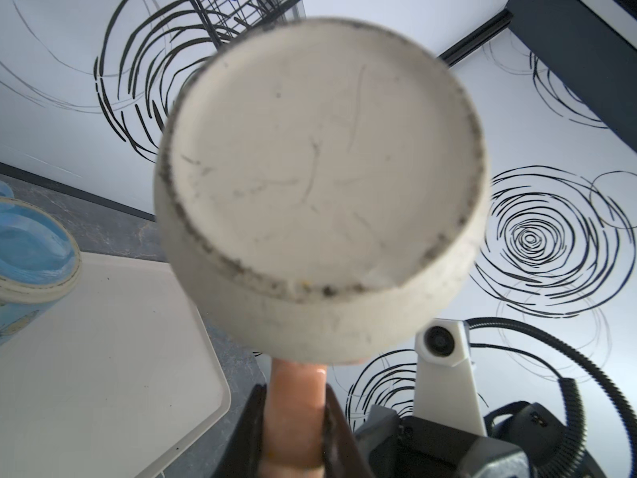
the point at (84,280) range from camera ... 31.9 cm
the point at (102,96) range from camera ... 33.8 cm
the point at (583,163) range from camera ... 64.9 cm
the point at (345,101) range from camera ... 6.3 cm
